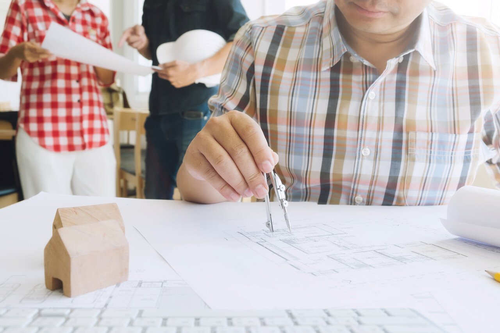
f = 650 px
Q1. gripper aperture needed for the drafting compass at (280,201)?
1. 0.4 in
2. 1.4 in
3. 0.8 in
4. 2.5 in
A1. 2

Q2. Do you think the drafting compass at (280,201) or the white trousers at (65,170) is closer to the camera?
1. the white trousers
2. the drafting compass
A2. 2

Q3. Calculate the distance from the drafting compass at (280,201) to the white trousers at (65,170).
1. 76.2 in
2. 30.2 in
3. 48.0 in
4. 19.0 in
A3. 3

